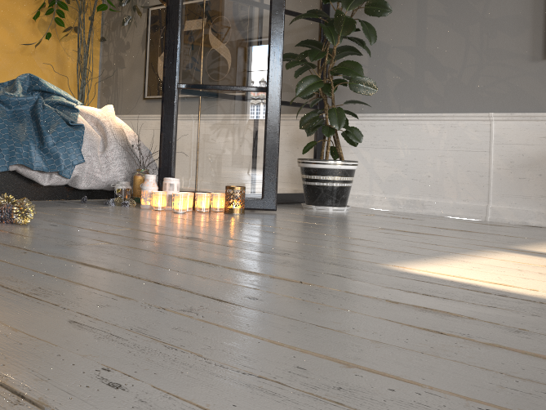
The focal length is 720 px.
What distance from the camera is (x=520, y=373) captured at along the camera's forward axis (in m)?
1.19

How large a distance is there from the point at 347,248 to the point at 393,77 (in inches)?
86.5

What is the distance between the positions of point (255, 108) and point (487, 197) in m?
1.39

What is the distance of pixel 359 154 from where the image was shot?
468cm

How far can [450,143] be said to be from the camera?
4.26 m

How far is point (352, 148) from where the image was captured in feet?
15.5

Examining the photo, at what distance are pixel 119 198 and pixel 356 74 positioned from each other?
142 cm

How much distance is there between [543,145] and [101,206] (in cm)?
235

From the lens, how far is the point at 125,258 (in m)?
2.07

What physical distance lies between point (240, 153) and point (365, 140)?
1096mm

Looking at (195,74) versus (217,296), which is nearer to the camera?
(217,296)

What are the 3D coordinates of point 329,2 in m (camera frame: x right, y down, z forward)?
(0.31, -1.12, 3.94)

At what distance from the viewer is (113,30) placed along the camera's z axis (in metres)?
6.44

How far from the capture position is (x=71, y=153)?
12.5ft

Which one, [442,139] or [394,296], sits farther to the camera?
[442,139]

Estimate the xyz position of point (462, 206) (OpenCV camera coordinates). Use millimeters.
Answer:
(1075, 1, 4209)

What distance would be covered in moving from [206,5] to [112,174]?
107cm

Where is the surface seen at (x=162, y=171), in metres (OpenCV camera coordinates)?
(-0.60, -0.18, 3.85)

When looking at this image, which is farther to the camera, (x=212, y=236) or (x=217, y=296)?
(x=212, y=236)

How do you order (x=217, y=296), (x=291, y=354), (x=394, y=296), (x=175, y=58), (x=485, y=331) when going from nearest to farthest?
1. (x=291, y=354)
2. (x=485, y=331)
3. (x=217, y=296)
4. (x=394, y=296)
5. (x=175, y=58)

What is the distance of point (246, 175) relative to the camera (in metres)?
3.88

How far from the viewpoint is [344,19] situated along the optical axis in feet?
12.3

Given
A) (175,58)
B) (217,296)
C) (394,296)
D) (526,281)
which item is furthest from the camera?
(175,58)
